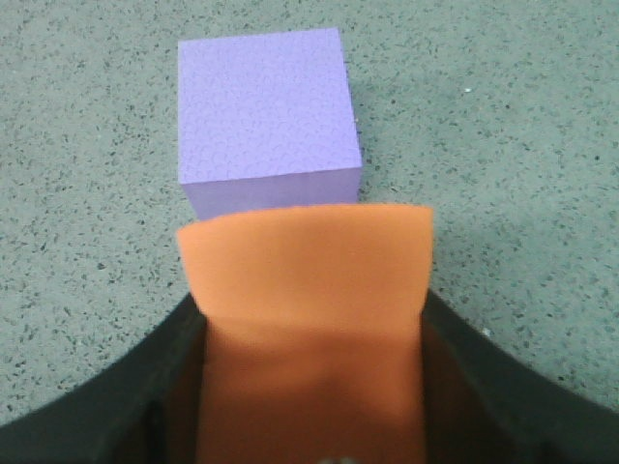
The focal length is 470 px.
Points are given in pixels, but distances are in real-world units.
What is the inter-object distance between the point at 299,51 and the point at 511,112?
0.388ft

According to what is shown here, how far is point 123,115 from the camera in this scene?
237 millimetres

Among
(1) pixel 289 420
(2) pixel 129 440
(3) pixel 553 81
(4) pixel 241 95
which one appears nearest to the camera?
(2) pixel 129 440

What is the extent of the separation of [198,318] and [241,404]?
0.020 m

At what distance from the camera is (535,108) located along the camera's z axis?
0.234 meters

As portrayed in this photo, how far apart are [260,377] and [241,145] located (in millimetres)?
82

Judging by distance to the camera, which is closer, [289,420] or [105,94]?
[289,420]

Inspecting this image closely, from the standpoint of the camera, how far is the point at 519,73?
0.243 meters

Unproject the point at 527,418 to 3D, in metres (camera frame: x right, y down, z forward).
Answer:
(0.030, 0.029, 0.067)

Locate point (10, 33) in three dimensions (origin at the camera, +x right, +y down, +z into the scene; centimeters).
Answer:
(-16.4, -9.7, 26.1)

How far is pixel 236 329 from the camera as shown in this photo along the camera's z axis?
0.101 meters

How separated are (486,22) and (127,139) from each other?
198 millimetres

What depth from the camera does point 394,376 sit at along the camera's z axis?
0.101m

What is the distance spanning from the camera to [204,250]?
0.336 ft

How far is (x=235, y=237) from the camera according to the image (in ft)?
0.333

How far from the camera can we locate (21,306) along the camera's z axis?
0.197 meters

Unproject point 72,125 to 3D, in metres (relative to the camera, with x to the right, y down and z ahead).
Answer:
(-0.117, -0.042, 0.235)

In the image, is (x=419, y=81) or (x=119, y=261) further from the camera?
(x=419, y=81)

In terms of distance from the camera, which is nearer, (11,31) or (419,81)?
(419,81)

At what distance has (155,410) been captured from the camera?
0.245ft

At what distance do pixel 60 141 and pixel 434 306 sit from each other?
202 millimetres

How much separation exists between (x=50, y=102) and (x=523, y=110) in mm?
235

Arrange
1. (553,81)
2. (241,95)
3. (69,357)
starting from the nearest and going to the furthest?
(241,95)
(69,357)
(553,81)
